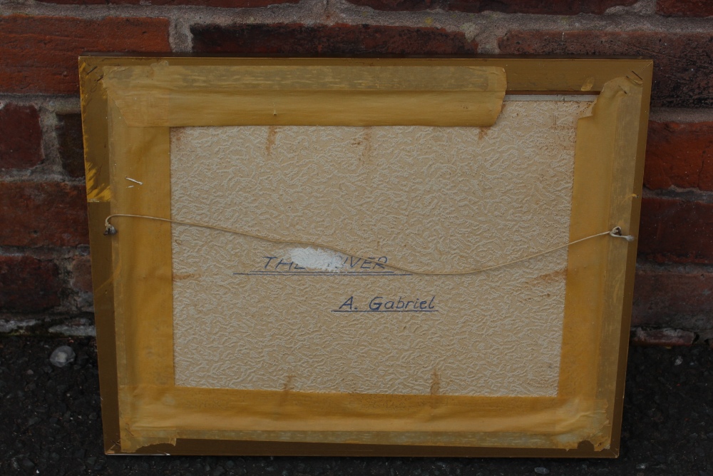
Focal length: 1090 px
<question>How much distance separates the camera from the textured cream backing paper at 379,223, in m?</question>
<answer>0.860 m</answer>
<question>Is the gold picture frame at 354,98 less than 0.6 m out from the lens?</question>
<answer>No</answer>
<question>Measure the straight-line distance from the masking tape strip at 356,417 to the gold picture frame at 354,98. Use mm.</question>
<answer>258 mm</answer>
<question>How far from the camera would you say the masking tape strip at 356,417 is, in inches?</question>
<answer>34.9 in</answer>
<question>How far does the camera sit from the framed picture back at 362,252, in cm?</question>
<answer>86.5 cm</answer>
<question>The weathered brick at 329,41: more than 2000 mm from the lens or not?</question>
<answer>No</answer>
